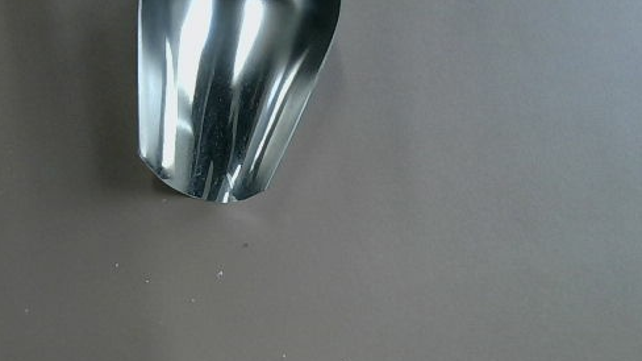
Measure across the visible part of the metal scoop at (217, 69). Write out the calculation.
Physical size ~ 9.0 cm
Endpoints: (138, 69), (319, 69)
Size in pixels = 319 - 138 = 181 px
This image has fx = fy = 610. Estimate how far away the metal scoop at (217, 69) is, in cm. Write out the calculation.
Distance from the camera = focal length * physical size / size in pixels = 610 * 9.0 / 181 = 30.3 cm
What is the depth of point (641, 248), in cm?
33.6
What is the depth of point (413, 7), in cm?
33.2
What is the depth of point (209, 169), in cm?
31.6
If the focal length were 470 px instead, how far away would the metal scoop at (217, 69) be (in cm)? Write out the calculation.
Distance from the camera = focal length * physical size / size in pixels = 470 * 9.0 / 181 = 23.4 cm
